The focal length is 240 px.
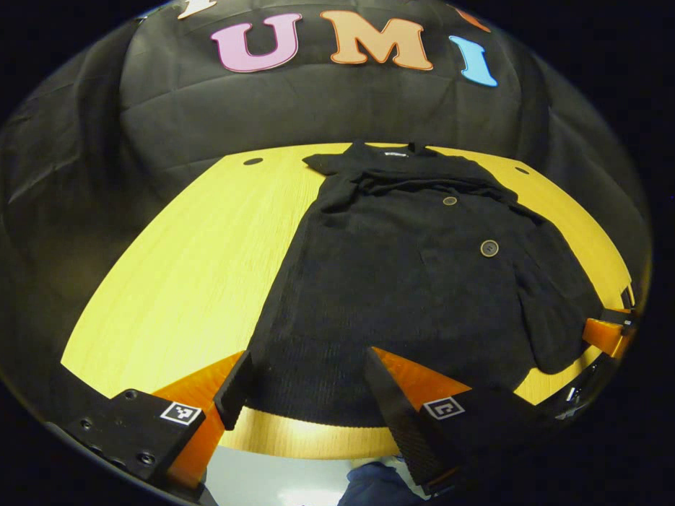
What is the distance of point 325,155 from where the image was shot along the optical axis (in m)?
0.43

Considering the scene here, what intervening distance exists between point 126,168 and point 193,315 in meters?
0.83

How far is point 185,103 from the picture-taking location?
473 millimetres

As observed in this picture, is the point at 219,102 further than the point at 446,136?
No

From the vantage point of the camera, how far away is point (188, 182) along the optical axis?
66.6 cm

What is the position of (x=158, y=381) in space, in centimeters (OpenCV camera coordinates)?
(-14.2, 12.3, 11.6)

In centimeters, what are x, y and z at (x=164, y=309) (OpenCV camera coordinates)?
(-17.0, 6.5, 17.5)

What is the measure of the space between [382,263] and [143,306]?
0.850 feet

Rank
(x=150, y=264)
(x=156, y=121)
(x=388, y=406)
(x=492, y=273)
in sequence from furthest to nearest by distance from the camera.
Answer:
1. (x=156, y=121)
2. (x=150, y=264)
3. (x=492, y=273)
4. (x=388, y=406)

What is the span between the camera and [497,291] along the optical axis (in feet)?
0.57

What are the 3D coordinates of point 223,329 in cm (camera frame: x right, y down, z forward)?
(-9.4, 7.4, 16.5)

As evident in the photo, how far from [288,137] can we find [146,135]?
1.790 ft

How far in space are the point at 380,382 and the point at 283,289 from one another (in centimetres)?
12.1

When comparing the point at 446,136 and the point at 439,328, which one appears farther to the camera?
the point at 446,136

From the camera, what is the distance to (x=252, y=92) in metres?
0.51

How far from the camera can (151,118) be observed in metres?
0.46

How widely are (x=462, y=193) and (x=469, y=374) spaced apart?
307mm

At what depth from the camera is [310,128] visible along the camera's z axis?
0.61m

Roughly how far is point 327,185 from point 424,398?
30.7 cm

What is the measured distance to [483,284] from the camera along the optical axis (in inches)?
7.27

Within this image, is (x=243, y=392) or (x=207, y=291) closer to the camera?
(x=243, y=392)

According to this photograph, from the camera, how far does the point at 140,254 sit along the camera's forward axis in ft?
0.78

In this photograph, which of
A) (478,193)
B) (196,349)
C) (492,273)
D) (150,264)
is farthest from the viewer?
(478,193)
